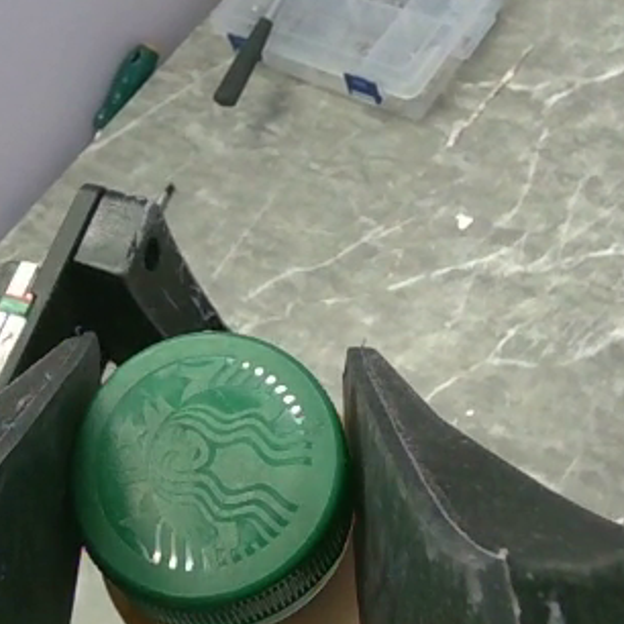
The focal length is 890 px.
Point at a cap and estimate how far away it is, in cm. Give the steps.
Pixel: (211, 443)
Edge pixels: (74, 500), (347, 466)
Size in pixels = √((347 - 74)² + (500 - 466)²) = 275 px
Real size ≈ 3.7 cm
Distance = focal length · real size / size in pixels = 890 · 3.7 / 275 = 12.0 cm
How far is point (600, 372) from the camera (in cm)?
51.7
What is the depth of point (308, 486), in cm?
11.5
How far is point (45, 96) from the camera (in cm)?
74.7
